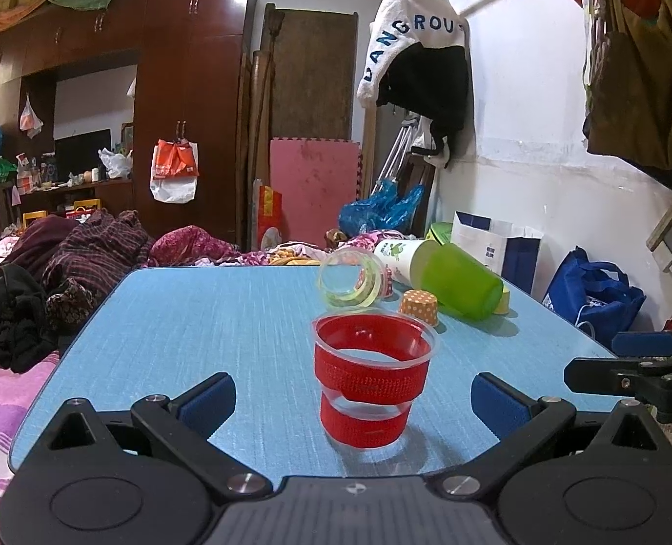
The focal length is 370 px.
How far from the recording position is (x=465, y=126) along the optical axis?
53.17 inches

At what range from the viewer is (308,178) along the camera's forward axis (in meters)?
2.604

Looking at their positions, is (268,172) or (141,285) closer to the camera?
(141,285)

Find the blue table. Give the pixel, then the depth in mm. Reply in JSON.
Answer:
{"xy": [196, 327], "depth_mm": 333}

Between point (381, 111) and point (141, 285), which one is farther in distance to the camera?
point (381, 111)

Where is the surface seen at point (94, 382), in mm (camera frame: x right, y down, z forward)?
(-190, 83, 231)

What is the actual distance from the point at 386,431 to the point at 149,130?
2.461 meters

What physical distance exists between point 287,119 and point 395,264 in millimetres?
2381

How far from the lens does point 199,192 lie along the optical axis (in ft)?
7.341

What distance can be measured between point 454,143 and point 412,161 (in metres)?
0.331

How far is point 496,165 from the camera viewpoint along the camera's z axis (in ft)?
3.816

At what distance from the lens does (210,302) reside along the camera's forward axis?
386mm

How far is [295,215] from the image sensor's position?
103.50 inches

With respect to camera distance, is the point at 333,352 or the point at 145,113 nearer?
the point at 333,352

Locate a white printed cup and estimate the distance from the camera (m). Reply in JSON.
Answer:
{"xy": [401, 256], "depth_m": 0.451}

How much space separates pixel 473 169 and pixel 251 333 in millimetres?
1256

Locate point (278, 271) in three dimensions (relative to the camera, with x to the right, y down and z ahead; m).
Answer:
(-0.077, -0.001, 0.489)

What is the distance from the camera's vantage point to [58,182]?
209.2 centimetres

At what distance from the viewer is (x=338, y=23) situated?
93.96 inches
